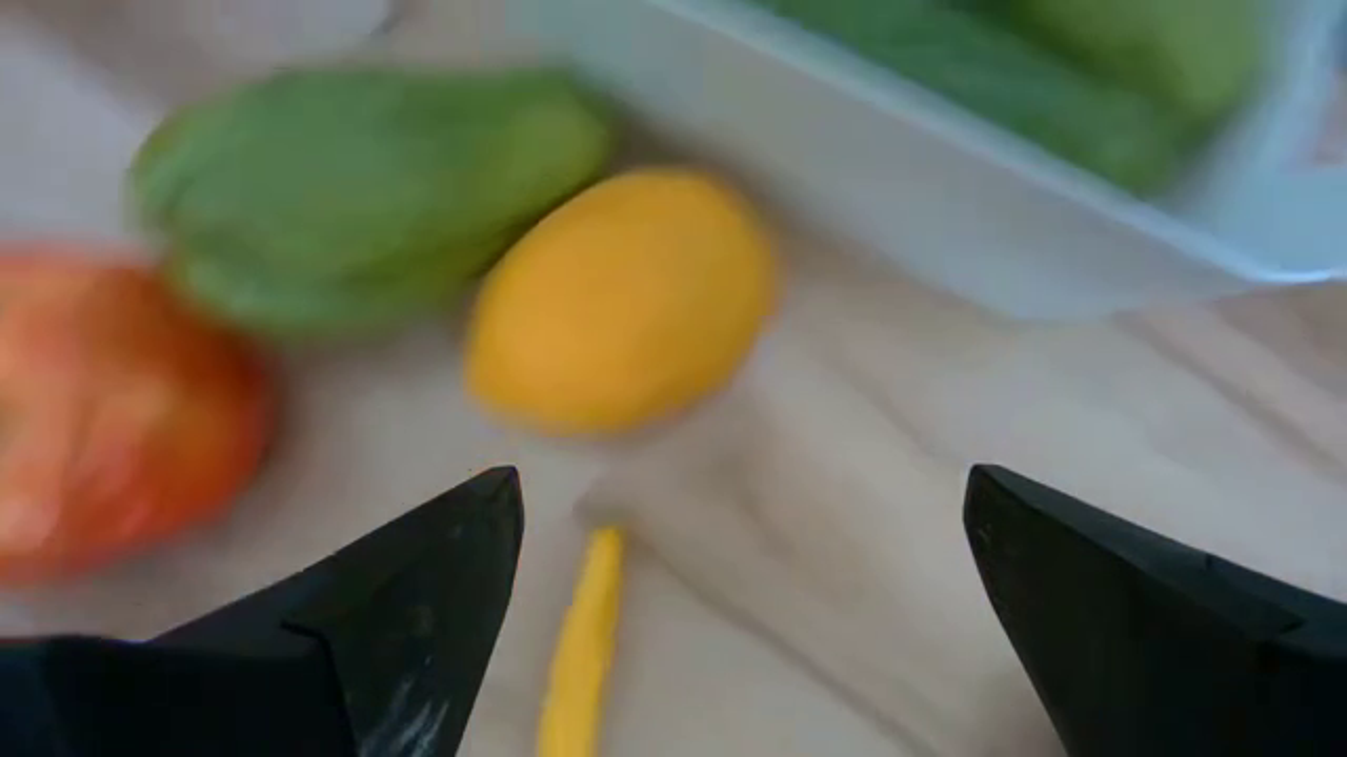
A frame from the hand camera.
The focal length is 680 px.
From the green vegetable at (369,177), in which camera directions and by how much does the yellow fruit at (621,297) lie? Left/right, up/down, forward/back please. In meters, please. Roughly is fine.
right by 0.05 metres, then down by 0.02 metres, then forward by 0.01 metres
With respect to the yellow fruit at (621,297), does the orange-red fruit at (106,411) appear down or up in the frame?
down
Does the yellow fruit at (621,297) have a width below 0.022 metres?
no
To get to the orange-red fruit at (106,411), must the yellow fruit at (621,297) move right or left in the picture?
left
